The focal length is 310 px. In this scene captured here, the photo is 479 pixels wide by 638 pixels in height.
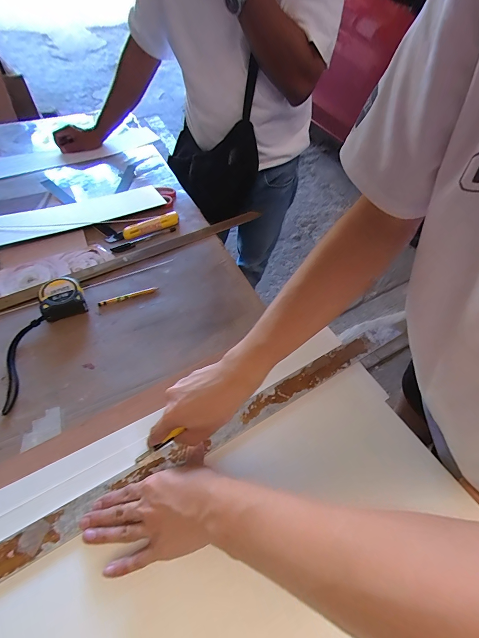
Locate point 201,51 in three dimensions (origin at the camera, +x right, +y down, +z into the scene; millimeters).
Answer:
(-95, -661, 753)

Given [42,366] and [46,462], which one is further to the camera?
[42,366]

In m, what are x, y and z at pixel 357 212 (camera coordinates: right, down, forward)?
(0.128, -0.116, 0.332)

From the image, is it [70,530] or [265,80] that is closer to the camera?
[70,530]

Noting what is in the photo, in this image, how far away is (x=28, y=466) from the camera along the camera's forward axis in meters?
0.382

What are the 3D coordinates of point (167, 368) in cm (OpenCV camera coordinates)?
(-11.5, 8.0, 48.6)

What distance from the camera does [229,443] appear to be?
0.417m

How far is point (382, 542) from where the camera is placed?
16.9 cm

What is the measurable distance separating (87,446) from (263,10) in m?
0.779

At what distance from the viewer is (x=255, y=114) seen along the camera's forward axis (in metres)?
0.691

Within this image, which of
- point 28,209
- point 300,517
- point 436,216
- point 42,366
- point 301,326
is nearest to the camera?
point 300,517

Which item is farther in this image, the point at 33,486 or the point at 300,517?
the point at 33,486

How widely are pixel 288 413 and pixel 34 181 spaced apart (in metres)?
0.826

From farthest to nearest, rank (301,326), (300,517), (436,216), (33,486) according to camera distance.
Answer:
(33,486)
(301,326)
(436,216)
(300,517)

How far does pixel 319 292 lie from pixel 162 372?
28.0cm

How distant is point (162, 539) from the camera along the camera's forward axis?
0.302 meters

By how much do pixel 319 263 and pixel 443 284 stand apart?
11.9 centimetres

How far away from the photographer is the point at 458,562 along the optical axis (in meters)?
0.140

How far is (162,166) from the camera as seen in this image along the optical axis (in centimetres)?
83.1

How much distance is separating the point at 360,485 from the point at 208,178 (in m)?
0.709

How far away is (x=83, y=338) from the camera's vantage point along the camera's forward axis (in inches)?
19.95

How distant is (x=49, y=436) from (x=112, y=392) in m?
0.093

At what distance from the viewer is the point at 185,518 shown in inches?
11.31
